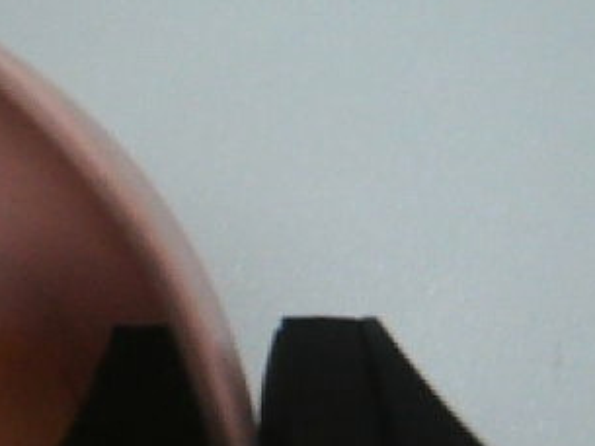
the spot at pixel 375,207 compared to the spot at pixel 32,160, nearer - the spot at pixel 32,160
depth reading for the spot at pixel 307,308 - 38.9 centimeters
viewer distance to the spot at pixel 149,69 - 47.1 centimeters
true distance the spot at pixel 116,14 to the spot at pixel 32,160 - 38.8 centimeters
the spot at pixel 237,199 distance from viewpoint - 42.2 centimeters
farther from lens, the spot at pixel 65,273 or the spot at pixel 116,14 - the spot at pixel 116,14
